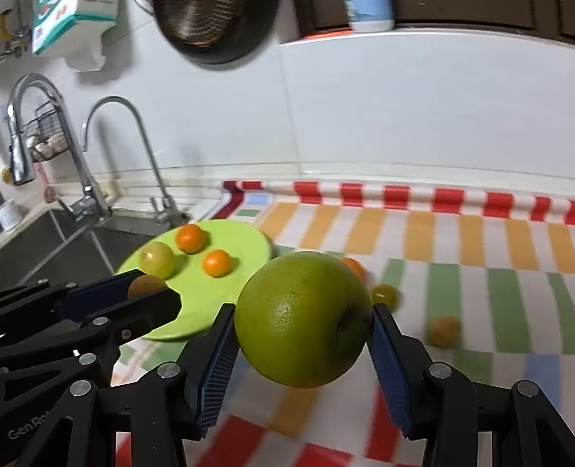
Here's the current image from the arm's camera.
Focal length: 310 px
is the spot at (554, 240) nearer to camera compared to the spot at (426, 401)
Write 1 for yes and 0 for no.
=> 0
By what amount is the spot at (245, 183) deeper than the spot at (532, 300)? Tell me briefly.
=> About 27.1 cm further away.
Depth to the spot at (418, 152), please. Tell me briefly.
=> It's roughly 39.5 cm from the lens.
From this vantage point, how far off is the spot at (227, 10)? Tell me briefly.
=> The camera is 33.6 cm from the spot at (227, 10).
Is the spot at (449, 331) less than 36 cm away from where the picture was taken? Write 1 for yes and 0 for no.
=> 1
